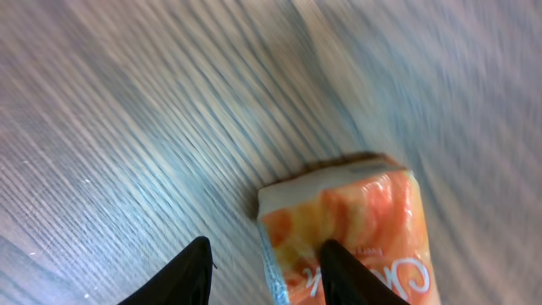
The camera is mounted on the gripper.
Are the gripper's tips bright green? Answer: No, they're black.
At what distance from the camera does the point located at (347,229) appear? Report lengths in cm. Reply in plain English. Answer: The depth of the point located at (347,229) is 9.1 centimetres.
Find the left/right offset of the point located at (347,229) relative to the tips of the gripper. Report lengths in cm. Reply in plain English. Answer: The sideways correction needed to align the end effector with the point located at (347,229) is 2.6 centimetres to the right.
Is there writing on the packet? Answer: Yes, pale lettering.
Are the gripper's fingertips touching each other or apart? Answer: Apart.
